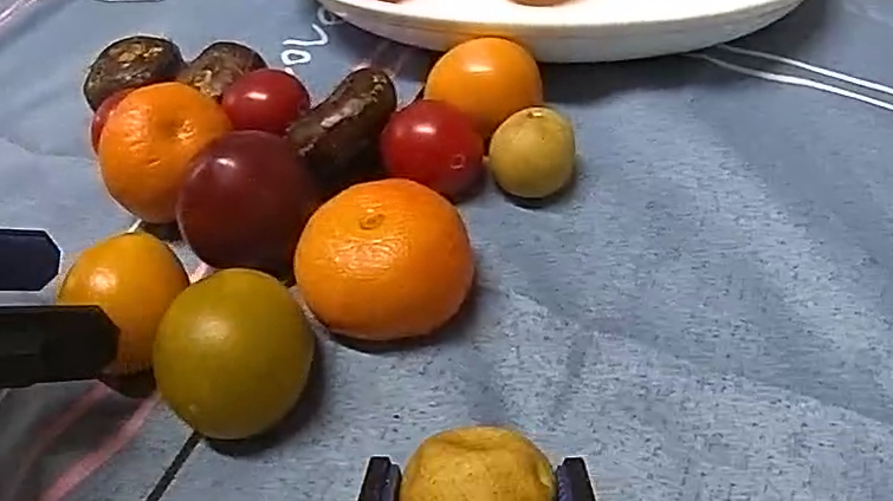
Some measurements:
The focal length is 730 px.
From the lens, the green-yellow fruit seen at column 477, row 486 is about 110 mm away.
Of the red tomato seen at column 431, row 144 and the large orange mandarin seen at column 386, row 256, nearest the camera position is the large orange mandarin.
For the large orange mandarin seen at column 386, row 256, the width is 43 mm.
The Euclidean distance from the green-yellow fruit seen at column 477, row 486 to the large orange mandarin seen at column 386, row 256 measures 71 mm.
